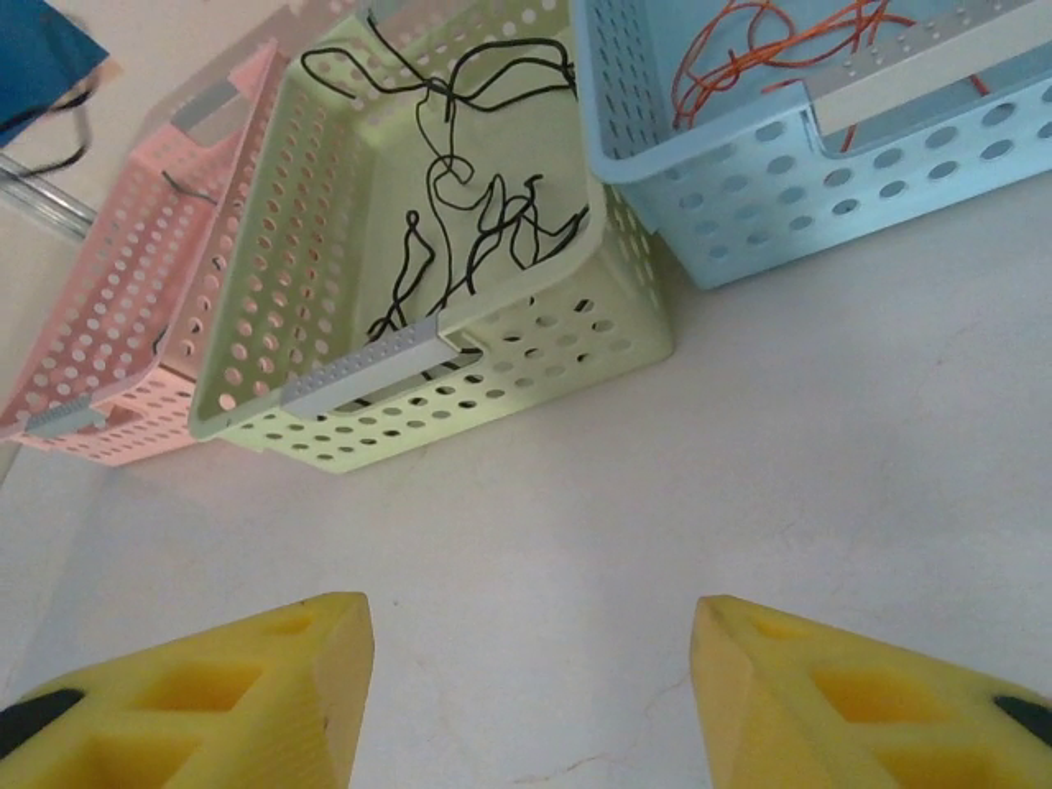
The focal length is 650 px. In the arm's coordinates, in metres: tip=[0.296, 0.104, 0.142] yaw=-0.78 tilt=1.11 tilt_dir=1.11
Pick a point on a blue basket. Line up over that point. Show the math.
Blue basket: at (747, 193)
Spot straight below the gripper: (767, 707)
Error right in the image ≈ 0.035 m, ignoring height (the point only appears left of the landing spot because of the viewpoint)
Error up in the image ≈ 0.147 m
Image right, in the arm's axes = (cos(yaw), sin(yaw)) = (cos(-0.78), sin(-0.78)) = (0.711, -0.703)
Image up, in the arm's axes = (-sin(yaw), cos(yaw)) = (0.703, 0.711)
Move = error right * image right + error up * image up = 0.035 * (0.711, -0.703) + 0.147 * (0.703, 0.711) = (0.128, 0.080) m
Goal = tip + move = (0.296, 0.104) + (0.128, 0.080) = (0.424, 0.184) m
Distance to move = sqrt(0.128^2 + 0.080^2) = 0.151 m
Lined up before moving (within 0.02 m)? 0.151 >= 0.02, so no
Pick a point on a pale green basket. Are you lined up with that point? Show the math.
Pale green basket: at (331, 163)
Spot straight below the gripper: (767, 707)
Error right in the image ≈ -0.212 m
Error up in the image ≈ 0.337 m
Image right, in the arm's axes = (cos(yaw), sin(yaw)) = (cos(-0.78), sin(-0.78)) = (0.711, -0.703)
Image up, in the arm's axes = (-sin(yaw), cos(yaw)) = (0.703, 0.711)
Move = error right * image right + error up * image up = -0.212 * (0.711, -0.703) + 0.337 * (0.703, 0.711) = (0.086, 0.389) m
Goal = tip + move = (0.296, 0.104) + (0.086, 0.389) = (0.382, 0.493) m
Distance to move = sqrt(0.086^2 + 0.389^2) = 0.398 m
Lined up (within 0.02 m)? 0.398 >= 0.02, so no
